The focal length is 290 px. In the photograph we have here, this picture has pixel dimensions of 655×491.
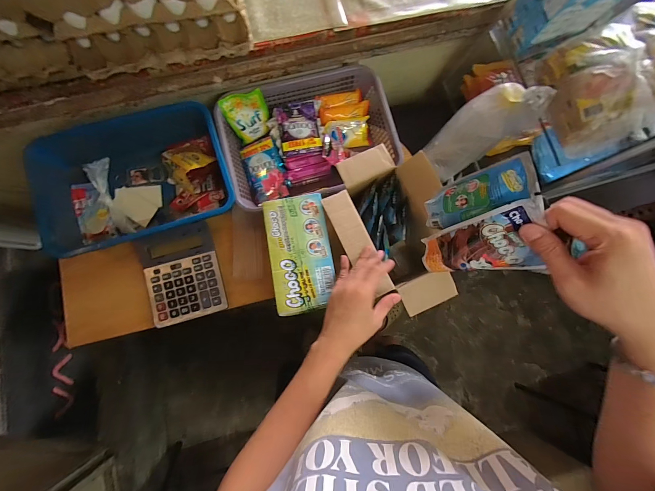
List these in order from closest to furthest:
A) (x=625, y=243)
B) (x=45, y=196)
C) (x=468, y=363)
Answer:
(x=625, y=243) → (x=45, y=196) → (x=468, y=363)

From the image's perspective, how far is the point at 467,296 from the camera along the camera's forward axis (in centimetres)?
140.6

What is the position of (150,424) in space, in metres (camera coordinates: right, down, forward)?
(-0.661, 0.670, 1.088)

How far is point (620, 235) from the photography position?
0.741ft

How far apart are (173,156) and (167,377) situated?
38.47 inches

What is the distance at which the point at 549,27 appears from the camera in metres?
0.495

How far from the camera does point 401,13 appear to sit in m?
0.585

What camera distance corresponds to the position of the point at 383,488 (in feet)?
0.832

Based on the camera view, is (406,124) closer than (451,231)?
No

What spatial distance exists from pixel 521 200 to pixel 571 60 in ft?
1.252

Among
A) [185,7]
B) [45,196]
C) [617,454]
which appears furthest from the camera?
[45,196]

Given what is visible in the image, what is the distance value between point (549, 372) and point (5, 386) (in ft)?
7.686

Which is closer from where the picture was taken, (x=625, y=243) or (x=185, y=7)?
(x=625, y=243)

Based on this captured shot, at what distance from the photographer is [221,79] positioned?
576mm

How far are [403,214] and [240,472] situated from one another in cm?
45.0

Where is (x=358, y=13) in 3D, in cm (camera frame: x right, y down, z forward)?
(6.3, -46.6, 58.4)

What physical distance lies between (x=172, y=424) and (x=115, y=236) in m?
0.974

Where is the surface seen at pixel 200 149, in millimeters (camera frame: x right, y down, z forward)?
(-279, -210, 637)

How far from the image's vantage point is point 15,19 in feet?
1.429

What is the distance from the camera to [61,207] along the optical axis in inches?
23.15

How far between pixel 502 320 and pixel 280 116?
139.1cm

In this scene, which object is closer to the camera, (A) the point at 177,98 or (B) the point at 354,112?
(A) the point at 177,98

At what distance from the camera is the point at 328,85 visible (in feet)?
2.123
